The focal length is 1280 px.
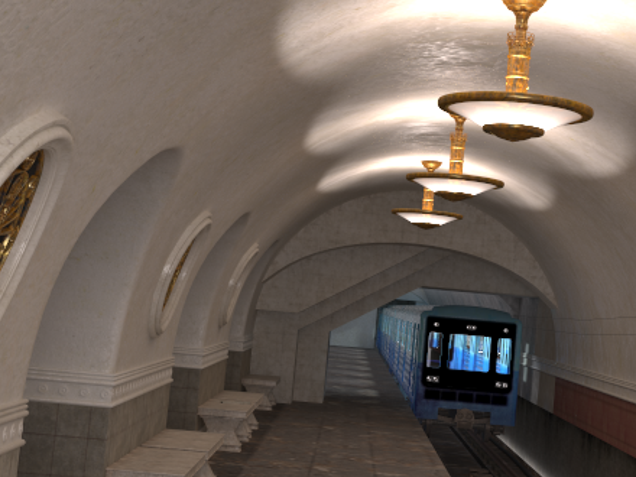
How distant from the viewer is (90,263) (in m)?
9.94

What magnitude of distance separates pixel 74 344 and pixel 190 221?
169 cm

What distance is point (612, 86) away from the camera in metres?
10.2

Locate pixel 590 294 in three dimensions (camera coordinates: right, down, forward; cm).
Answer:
(406, 83, 1901)

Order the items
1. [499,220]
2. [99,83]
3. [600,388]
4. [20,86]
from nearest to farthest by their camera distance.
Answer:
[20,86]
[99,83]
[600,388]
[499,220]

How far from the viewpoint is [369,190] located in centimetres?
2161

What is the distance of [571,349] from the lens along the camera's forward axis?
21624 millimetres

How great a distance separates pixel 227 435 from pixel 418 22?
27.5 feet

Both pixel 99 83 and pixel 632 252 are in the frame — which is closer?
pixel 99 83

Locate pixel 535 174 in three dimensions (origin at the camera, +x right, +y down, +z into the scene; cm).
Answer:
(275, -81, 1606)

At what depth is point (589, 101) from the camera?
11.1m

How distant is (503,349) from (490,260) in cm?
490

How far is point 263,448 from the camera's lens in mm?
16600

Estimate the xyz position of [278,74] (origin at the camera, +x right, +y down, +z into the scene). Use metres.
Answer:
(-0.27, -1.14, 8.89)

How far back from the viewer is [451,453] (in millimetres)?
28705

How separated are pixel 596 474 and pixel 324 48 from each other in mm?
12363

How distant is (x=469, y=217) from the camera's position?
22.6 meters

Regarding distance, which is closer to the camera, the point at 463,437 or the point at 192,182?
the point at 192,182

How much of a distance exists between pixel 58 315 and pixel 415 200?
13.2 m

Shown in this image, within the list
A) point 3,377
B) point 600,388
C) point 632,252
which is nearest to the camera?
point 3,377

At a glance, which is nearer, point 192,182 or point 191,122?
point 191,122

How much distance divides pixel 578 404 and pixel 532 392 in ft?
17.1

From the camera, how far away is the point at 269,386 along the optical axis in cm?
2231
